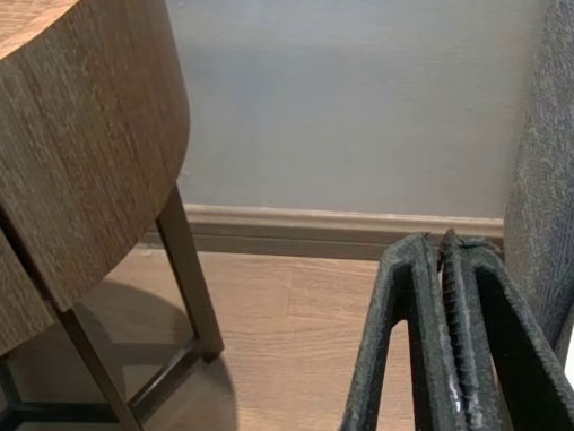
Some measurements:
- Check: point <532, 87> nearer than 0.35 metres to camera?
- No.
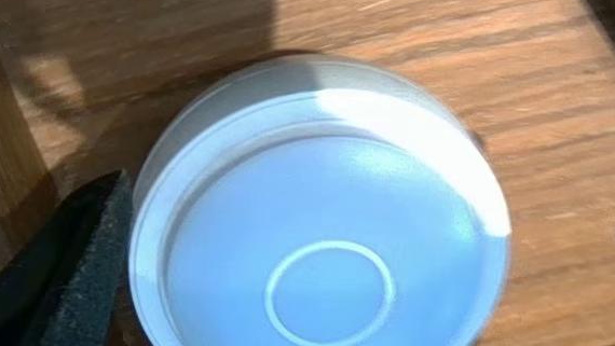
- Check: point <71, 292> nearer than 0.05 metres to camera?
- No.
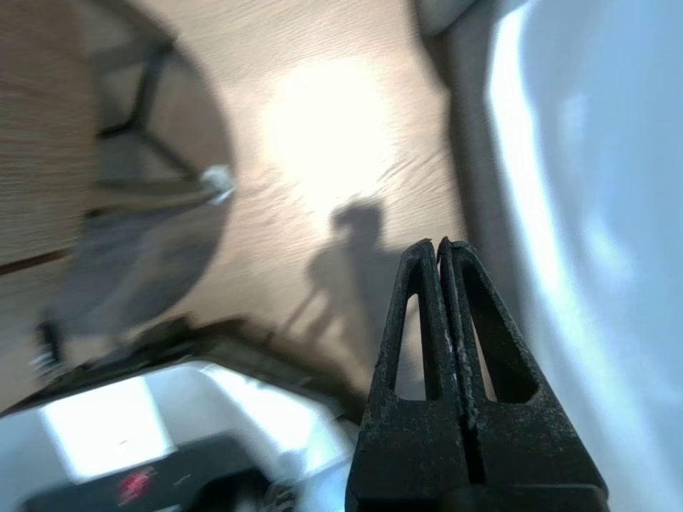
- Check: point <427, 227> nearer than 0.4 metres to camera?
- No.
